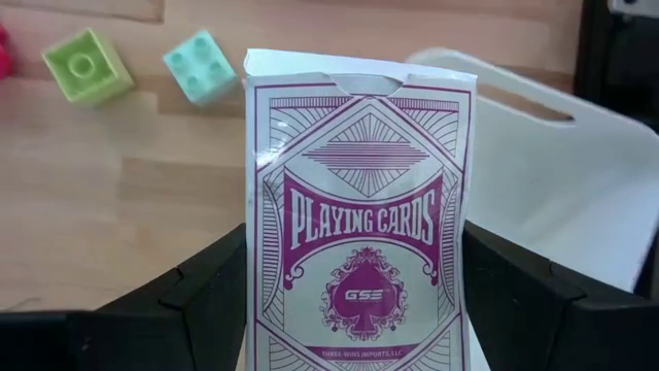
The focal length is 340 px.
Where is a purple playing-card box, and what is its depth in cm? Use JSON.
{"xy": [358, 206], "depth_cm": 8.6}
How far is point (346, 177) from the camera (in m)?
0.09
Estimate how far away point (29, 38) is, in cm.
21.0
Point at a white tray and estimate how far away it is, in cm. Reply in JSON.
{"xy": [561, 176], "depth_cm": 23.0}
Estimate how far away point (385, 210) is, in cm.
8.6
